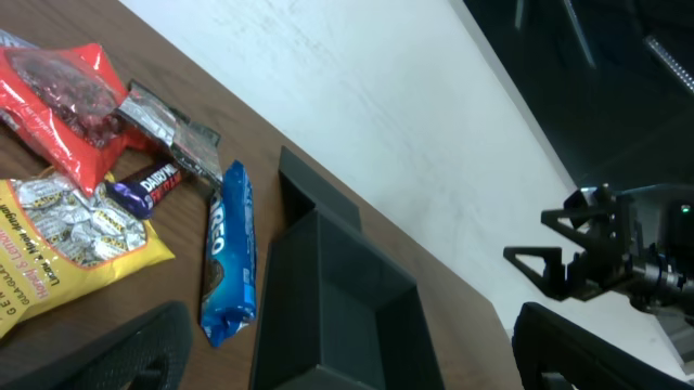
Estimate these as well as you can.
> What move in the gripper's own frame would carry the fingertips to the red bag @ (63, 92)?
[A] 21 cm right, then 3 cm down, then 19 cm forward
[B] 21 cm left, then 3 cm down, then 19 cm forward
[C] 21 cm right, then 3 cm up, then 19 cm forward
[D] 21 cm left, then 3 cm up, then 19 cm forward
D
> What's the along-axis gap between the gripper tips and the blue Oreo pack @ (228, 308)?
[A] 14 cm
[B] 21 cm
A
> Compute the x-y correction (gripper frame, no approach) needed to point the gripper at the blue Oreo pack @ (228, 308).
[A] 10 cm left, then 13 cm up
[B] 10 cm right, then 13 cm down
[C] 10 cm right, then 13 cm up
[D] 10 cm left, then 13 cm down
D
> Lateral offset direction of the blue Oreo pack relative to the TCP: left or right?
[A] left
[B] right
A
